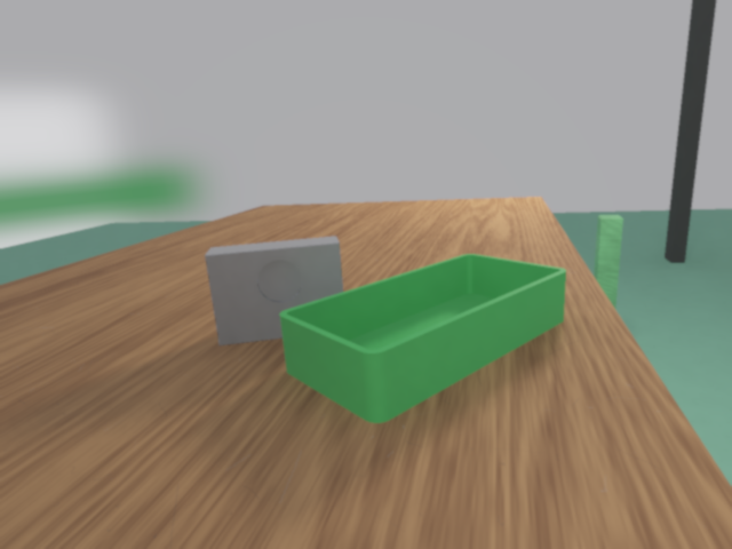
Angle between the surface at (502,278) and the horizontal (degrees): 90 degrees
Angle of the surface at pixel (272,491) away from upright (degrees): 90 degrees
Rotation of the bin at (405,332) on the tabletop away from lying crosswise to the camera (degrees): 41 degrees
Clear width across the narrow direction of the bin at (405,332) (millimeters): 83 mm
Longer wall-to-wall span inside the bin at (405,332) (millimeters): 184 mm
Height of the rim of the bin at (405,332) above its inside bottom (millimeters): 34 mm
